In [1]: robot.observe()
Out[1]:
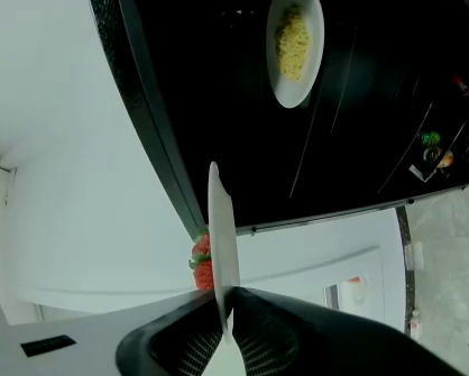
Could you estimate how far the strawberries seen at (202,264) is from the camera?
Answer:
123 mm
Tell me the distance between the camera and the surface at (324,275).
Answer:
616 mm
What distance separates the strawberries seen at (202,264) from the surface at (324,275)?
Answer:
709 mm
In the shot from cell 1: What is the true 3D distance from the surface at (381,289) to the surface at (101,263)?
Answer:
1359 mm
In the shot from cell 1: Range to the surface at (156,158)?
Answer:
163 mm
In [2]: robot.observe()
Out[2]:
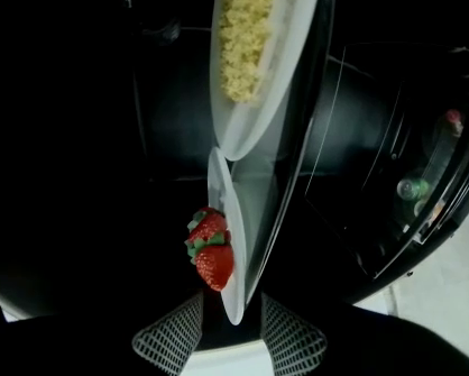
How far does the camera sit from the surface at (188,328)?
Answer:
75 mm
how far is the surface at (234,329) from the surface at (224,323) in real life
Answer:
12 mm
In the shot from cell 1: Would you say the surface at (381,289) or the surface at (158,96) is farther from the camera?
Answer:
the surface at (381,289)
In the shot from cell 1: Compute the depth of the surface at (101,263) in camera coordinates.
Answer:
627 mm
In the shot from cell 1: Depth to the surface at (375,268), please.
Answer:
616 mm
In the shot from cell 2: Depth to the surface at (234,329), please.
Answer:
137 mm
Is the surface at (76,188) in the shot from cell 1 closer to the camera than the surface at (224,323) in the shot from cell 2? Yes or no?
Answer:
no
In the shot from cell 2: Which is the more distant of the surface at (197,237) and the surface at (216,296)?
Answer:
the surface at (216,296)
